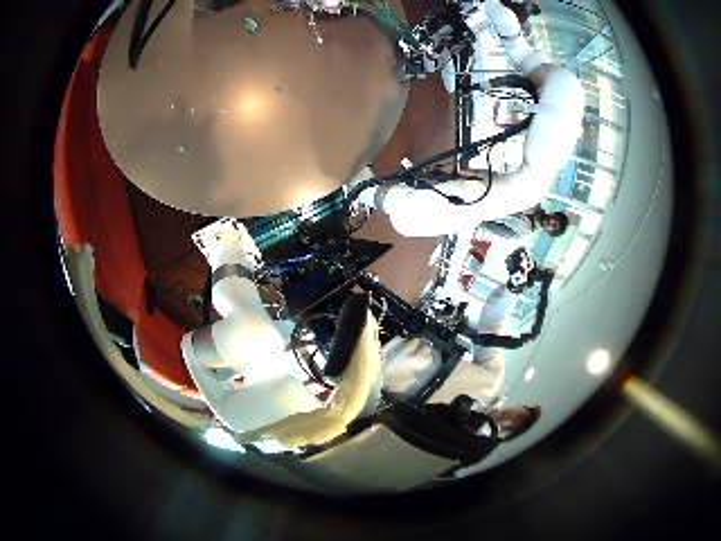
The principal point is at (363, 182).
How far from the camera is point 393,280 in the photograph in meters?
2.54

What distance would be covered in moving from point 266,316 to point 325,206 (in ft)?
1.22

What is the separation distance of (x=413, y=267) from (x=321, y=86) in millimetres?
3324

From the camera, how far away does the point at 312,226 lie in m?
0.52

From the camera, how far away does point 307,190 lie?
0.40 meters

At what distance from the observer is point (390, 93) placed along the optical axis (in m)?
0.50

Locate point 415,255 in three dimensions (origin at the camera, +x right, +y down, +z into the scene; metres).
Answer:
(0.956, 1.313, 2.880)

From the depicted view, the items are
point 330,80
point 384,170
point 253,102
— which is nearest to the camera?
point 253,102

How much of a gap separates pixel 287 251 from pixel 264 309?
276 mm

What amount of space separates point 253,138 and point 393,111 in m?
0.42

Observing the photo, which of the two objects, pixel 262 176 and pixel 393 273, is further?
pixel 393 273

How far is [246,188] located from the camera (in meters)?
0.30

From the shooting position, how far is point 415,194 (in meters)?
0.40

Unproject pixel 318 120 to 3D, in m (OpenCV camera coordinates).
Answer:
(-0.102, -0.145, 0.373)

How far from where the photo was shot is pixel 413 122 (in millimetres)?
1891

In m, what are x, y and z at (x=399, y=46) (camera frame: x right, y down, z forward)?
(0.125, -0.466, 0.471)

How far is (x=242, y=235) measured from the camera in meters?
0.36

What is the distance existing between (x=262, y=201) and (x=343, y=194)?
0.949 feet

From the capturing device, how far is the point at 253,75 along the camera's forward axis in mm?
252

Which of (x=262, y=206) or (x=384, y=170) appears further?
(x=384, y=170)

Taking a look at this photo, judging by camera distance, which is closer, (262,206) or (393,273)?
(262,206)

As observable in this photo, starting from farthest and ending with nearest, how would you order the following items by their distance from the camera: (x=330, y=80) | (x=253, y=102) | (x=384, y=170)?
(x=384, y=170), (x=330, y=80), (x=253, y=102)

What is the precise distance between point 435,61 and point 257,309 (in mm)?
719
